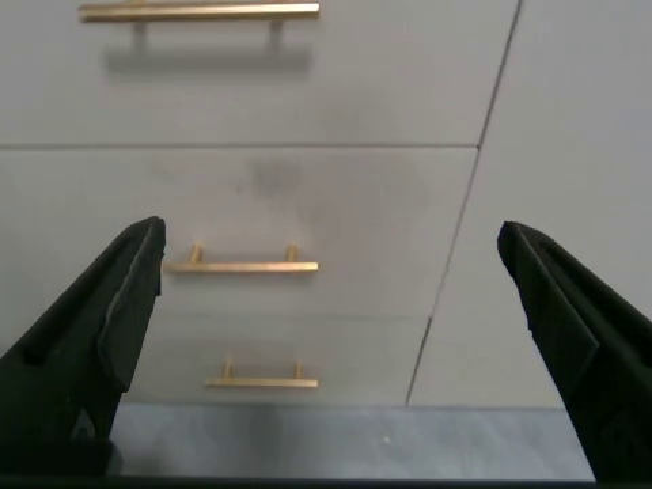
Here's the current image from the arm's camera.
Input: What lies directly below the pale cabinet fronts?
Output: A grey floor is directly below them.
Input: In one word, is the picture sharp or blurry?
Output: Blurry
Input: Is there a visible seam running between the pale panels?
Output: Yes, there is.
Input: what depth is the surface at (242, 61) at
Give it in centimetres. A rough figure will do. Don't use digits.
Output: thirty-one centimetres
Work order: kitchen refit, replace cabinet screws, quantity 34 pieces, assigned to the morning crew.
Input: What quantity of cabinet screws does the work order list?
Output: 34 pieces
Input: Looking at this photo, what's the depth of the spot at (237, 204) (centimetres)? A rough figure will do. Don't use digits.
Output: forty centimetres
